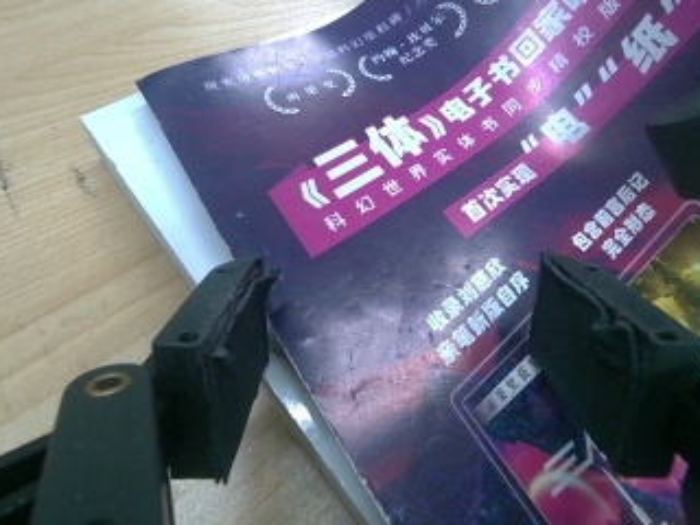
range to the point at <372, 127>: 5 inches
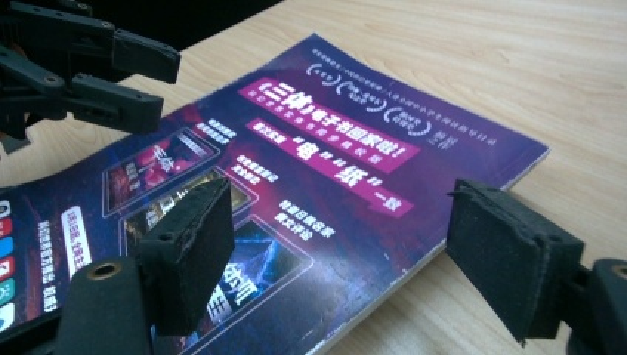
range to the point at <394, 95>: 8 inches
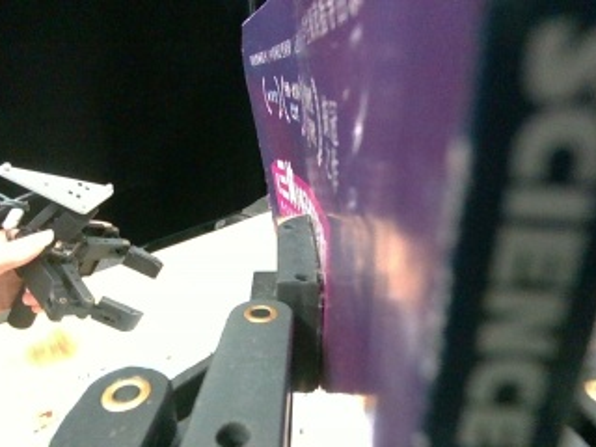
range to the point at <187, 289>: 20 inches
